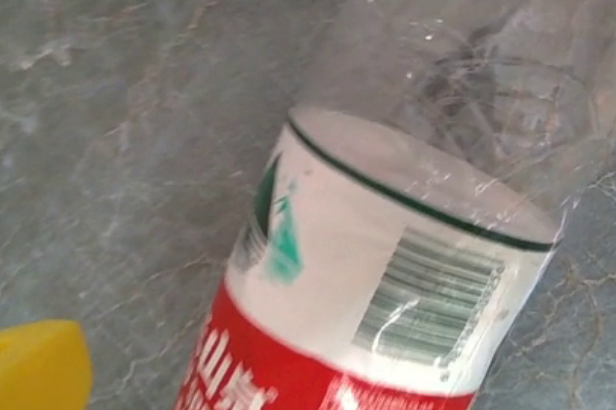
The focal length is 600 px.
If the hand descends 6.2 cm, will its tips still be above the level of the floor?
yes
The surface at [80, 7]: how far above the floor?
0.0 cm
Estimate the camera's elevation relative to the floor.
16.6 cm
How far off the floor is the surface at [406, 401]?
5.7 cm
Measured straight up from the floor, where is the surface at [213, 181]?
0.0 cm
